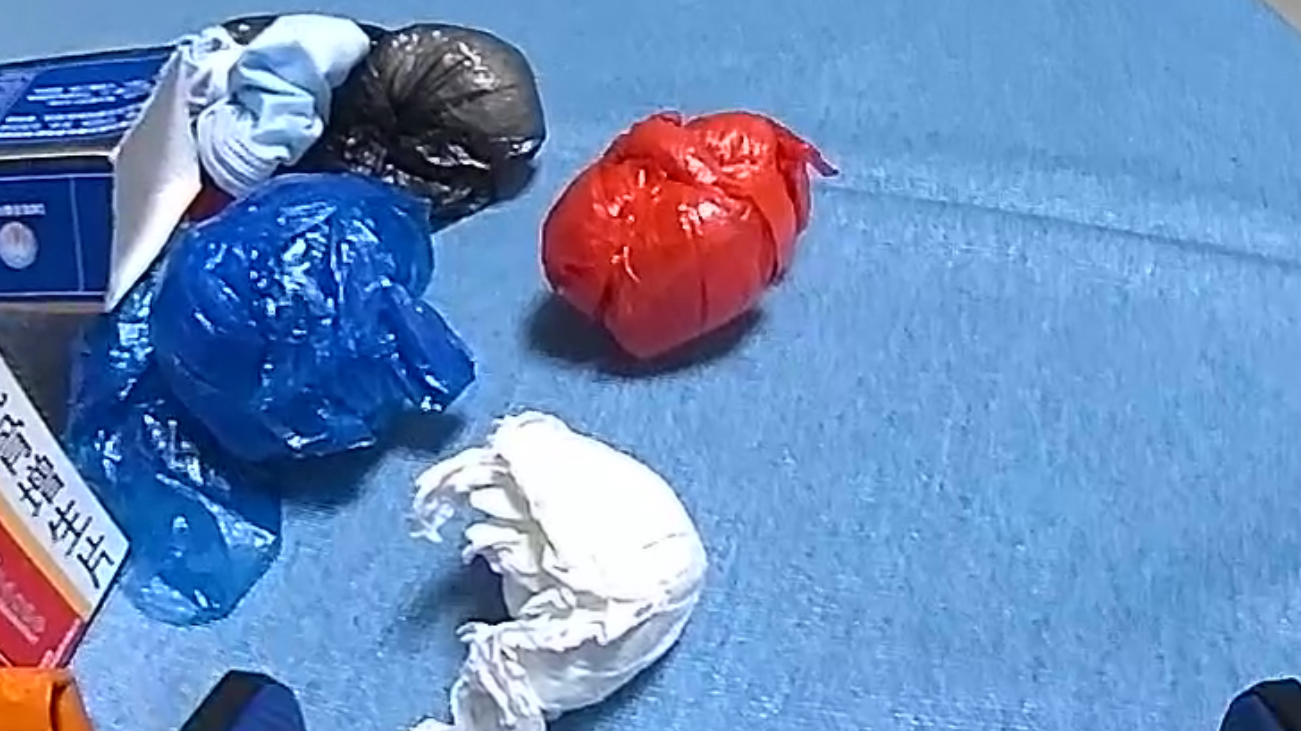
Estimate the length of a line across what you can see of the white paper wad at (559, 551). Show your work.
Real size ≈ 5.6 cm
Edge pixels: (553, 722), (564, 422)
Size in pixels = √((564 − 553)² + (722 − 422)²) = 300 px
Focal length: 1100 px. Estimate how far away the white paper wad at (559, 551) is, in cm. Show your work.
Depth = focal length × real size ÷ size in pixels = 1100 × 5.6 ÷ 300 = 20.5 cm
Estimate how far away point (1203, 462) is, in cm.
25.1
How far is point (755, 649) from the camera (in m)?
0.22
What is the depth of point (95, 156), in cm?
21.6
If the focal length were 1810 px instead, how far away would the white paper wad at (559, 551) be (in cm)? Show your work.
Depth = focal length × real size ÷ size in pixels = 1810 × 5.6 ÷ 300 = 33.8 cm
